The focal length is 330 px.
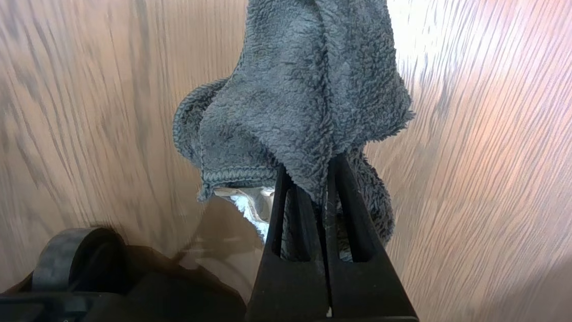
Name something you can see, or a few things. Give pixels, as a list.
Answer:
- cloth (306, 87)

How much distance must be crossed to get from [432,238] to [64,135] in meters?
0.581

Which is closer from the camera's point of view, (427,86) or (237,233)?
(427,86)

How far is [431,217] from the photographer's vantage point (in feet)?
1.659

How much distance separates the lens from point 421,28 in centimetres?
40.3

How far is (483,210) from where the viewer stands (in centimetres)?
49.8

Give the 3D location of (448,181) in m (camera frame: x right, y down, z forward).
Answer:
(0.235, 0.030, 0.481)

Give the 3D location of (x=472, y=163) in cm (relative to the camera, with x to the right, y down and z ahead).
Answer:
(26.3, 0.4, 46.9)

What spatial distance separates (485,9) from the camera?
0.393 meters

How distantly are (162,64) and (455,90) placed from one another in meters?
0.384

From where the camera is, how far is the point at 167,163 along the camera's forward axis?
0.494 meters

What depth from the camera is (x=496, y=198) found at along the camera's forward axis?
1.609 ft

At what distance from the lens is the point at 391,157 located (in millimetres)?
470

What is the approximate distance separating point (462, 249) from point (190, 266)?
1.486ft

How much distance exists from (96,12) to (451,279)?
25.93 inches

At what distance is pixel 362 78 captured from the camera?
10.9 cm

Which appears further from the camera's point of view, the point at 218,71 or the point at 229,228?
the point at 229,228

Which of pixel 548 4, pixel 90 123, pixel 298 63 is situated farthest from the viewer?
pixel 90 123
